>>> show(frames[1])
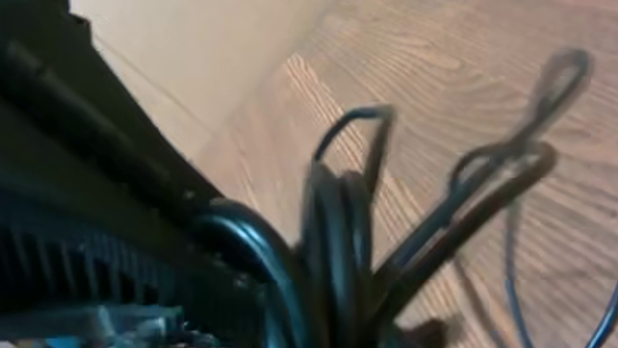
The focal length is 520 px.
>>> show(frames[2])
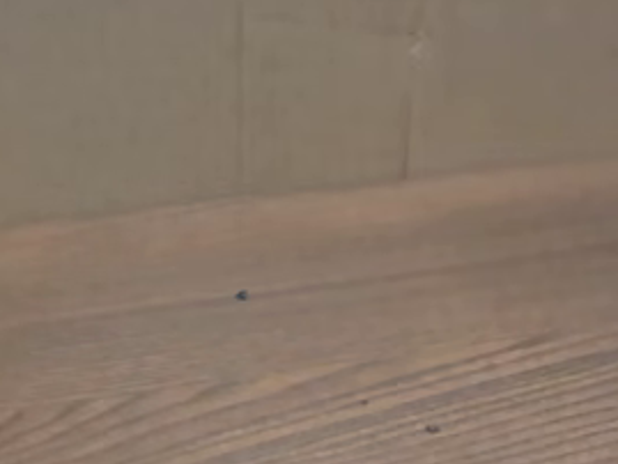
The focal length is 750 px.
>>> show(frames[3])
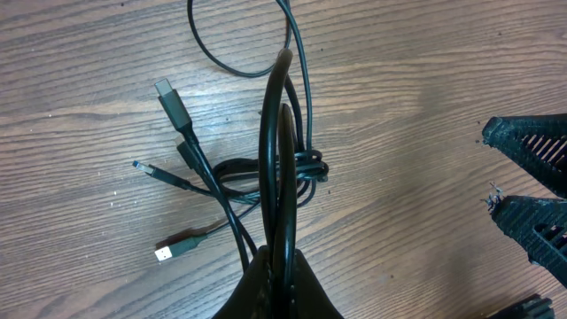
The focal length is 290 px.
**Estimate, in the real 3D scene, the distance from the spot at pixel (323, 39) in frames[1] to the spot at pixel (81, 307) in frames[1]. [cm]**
~81.3 centimetres

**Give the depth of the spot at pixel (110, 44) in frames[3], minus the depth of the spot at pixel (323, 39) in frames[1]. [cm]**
-59.8 centimetres

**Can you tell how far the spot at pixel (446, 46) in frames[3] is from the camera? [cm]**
~37.8 centimetres

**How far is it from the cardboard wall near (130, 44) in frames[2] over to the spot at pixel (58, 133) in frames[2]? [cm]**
~8.9 centimetres

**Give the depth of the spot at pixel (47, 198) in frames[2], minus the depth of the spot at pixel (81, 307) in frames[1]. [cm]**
49.4 centimetres

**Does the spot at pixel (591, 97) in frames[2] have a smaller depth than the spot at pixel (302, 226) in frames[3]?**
no

